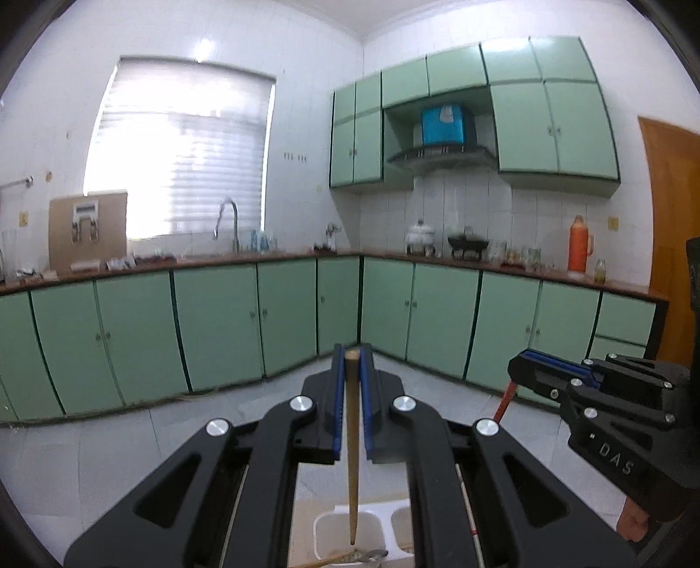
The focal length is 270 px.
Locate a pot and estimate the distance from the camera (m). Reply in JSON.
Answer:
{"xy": [419, 236], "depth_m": 1.921}

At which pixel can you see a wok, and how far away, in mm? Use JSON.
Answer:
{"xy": [467, 244], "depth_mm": 1642}

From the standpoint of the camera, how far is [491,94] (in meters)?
1.217

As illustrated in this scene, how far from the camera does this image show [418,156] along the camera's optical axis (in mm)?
1688

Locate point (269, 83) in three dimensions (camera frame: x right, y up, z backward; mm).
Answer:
(-719, 1779, -1771)

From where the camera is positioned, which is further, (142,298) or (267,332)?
(267,332)

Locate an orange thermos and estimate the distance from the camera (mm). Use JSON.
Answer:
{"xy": [579, 244], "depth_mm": 1073}

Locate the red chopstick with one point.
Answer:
(502, 403)

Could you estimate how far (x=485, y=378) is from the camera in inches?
56.99

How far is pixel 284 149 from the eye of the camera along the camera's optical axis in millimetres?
2037

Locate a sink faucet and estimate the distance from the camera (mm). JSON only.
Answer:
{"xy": [236, 227], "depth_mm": 1759}

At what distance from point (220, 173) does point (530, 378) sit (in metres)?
2.117

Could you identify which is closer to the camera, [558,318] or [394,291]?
[558,318]

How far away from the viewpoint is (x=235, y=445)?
6.9cm

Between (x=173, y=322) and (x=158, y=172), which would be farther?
(x=158, y=172)

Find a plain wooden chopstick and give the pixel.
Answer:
(351,441)

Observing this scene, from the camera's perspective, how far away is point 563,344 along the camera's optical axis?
108.8 cm

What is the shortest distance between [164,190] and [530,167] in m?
2.321

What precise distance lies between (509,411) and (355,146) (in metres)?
2.313

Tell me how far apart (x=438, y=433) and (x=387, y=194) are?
104.10 inches

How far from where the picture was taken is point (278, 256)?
1591mm

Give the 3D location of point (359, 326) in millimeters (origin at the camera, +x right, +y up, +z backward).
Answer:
(68, -327, -2196)

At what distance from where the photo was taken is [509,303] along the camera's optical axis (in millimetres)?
1311
